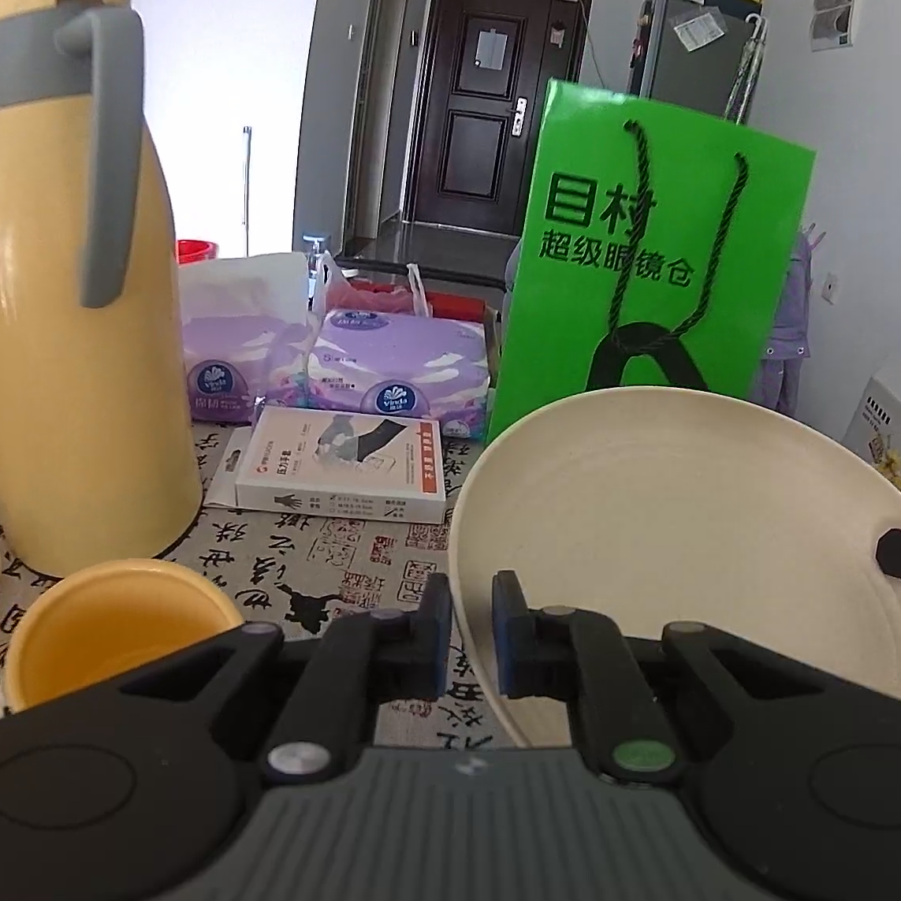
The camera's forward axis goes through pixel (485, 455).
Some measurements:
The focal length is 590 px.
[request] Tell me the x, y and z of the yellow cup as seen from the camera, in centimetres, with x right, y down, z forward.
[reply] (-14.5, 7.5, 20.0)
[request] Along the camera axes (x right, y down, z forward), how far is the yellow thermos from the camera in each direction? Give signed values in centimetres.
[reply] (-18.0, -5.0, 20.8)
